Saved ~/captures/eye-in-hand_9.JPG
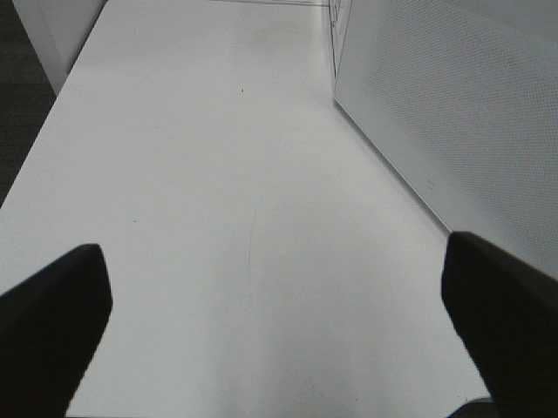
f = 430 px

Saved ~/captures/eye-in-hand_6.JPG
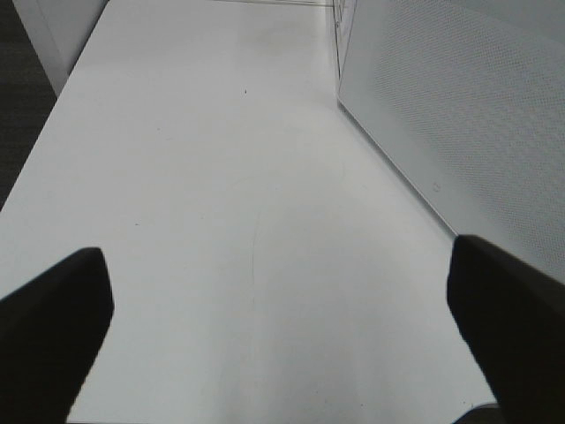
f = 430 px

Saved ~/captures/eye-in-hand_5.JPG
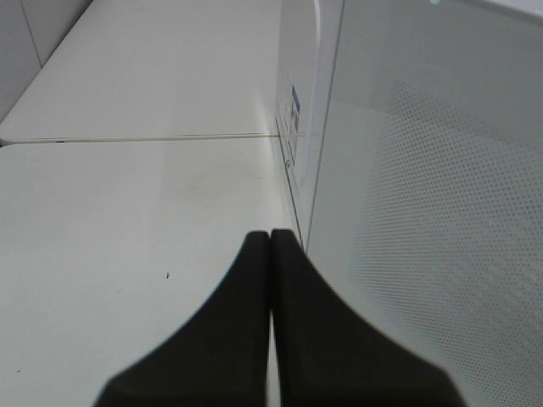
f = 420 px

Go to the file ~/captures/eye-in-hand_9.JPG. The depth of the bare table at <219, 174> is 48cm.
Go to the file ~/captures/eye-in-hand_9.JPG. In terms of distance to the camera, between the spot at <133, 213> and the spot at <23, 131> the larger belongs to the spot at <23, 131>.
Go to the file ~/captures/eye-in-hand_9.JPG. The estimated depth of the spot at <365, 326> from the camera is 38cm.
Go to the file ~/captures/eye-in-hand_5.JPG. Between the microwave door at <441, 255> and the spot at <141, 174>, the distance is 37cm.
